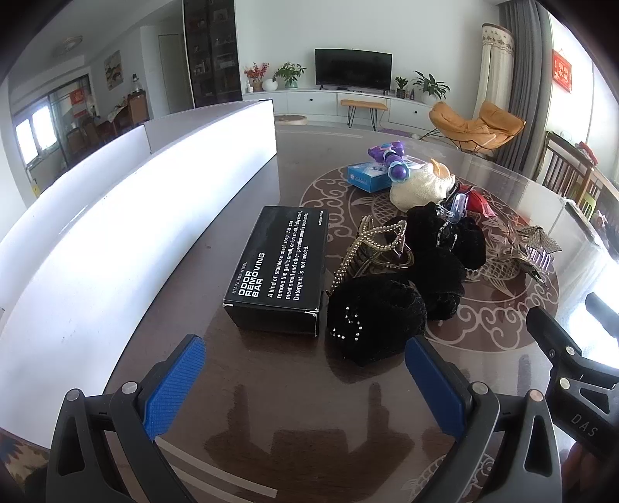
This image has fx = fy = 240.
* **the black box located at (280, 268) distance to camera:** 155 mm
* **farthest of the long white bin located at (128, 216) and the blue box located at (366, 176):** the blue box
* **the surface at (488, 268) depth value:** 195 mm
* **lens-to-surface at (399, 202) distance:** 246 mm
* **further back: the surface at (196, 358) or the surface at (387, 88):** the surface at (387, 88)
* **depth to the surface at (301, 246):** 168 mm
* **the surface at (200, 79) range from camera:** 2343 mm
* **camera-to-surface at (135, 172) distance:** 131 mm
